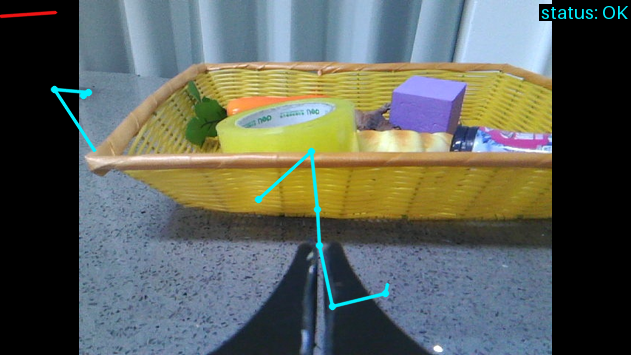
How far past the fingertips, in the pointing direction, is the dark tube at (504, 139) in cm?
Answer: about 17.9 cm
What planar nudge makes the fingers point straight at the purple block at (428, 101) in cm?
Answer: right 11.2 cm and up 0.8 cm
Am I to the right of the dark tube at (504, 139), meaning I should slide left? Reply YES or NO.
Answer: NO
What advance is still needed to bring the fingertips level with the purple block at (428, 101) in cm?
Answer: about 26.0 cm
